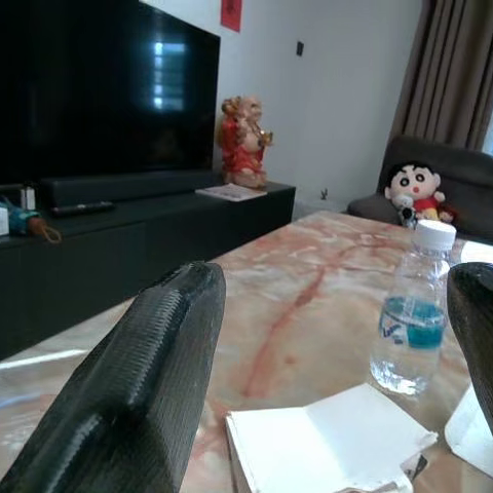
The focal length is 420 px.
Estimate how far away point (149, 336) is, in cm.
6.4
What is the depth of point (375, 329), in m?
0.43
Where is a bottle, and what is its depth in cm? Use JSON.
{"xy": [404, 358], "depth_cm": 31.5}
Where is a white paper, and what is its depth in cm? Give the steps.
Position in the image: (351, 441)
Endpoints: (231, 438), (435, 438)
Size in the image = 435 - 231 = 204 px
Actual size ≈ 11.6 cm
Depth = focal length * actual size / size in the image = 420 * 11.6 / 204 = 23.9 cm
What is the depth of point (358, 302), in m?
0.49
